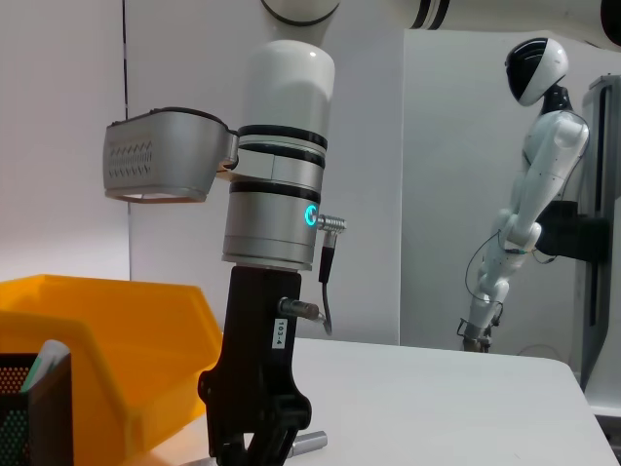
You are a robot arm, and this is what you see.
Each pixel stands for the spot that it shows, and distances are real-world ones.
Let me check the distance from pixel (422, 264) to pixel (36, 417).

246.7 centimeters

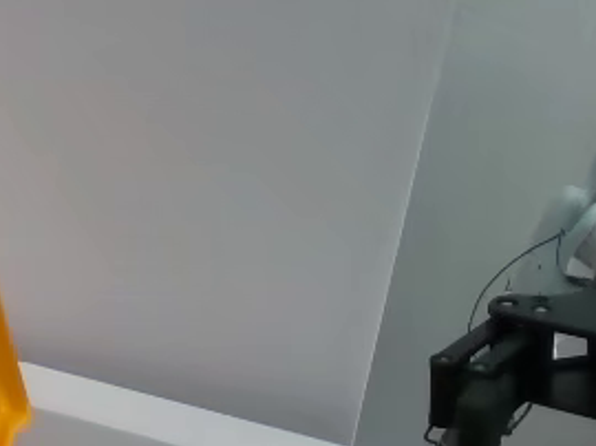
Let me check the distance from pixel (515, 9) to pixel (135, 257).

198.7 centimeters

